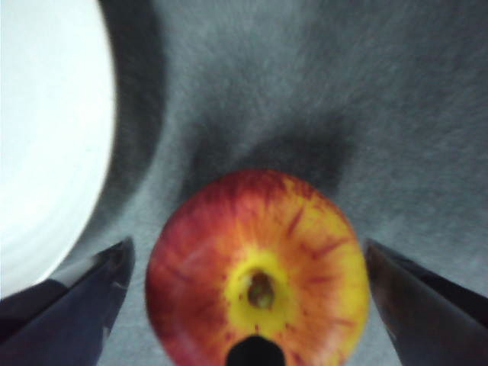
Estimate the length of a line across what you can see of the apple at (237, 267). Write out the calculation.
Actual size: about 6.4 cm
Endpoints: (148, 267), (364, 267)
Size in pixels = 364 - 148 = 216 px
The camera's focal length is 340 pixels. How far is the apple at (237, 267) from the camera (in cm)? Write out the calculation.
Depth = focal length * actual size / size in pixels = 340 * 6.4 / 216 = 10.1 cm
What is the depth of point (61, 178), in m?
0.15
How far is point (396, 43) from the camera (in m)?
0.14
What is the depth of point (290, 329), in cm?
9.6
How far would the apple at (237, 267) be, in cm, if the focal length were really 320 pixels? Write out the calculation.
Depth = focal length * actual size / size in pixels = 320 * 6.4 / 216 = 9.5 cm
